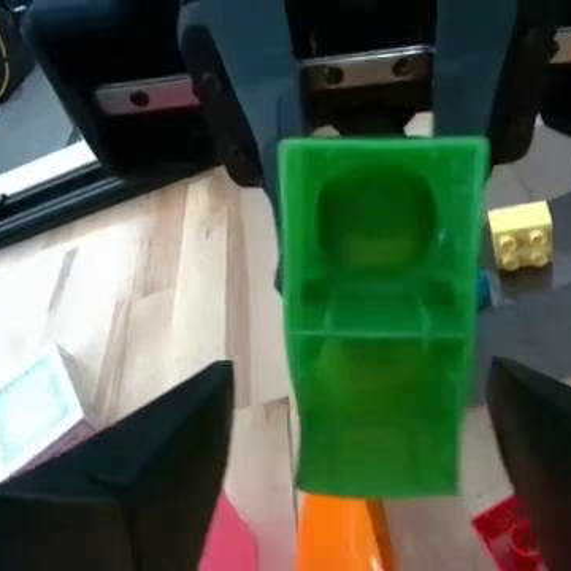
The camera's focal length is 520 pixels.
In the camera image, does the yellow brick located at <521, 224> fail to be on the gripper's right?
no

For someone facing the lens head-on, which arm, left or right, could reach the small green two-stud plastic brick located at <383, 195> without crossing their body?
left

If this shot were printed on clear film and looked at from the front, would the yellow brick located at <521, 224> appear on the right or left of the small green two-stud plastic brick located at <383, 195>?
right

